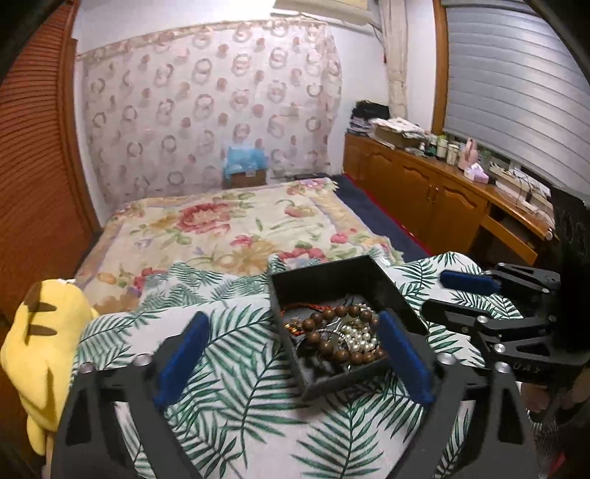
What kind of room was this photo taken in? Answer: a bedroom
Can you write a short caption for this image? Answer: Gripper arms reach toward an open box of beaded jewellery on a leaf-print cloth.
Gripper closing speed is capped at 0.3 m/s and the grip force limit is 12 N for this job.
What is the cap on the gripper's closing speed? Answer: The gripper's closing speed is capped at 0.3 m/s.
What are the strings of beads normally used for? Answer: wearing as jewellery
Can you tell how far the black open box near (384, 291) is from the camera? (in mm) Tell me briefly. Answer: In this image, the depth of the black open box near (384, 291) is roughly 246 mm.
